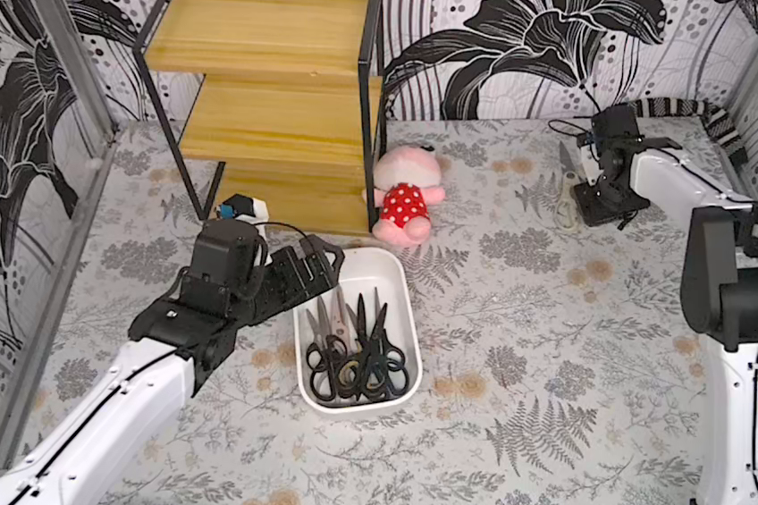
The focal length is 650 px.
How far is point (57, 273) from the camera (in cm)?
108.6
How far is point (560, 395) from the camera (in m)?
0.902
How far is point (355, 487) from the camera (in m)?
0.830
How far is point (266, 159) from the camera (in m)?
0.934
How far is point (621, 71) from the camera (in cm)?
119.5
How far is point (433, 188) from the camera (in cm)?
107.2
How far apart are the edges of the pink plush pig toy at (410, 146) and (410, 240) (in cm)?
16.4
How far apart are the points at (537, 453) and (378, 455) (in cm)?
20.8
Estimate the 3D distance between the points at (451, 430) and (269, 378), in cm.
26.3
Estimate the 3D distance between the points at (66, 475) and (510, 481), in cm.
56.7
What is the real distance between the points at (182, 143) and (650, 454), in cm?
77.7
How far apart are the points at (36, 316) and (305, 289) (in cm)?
57.0
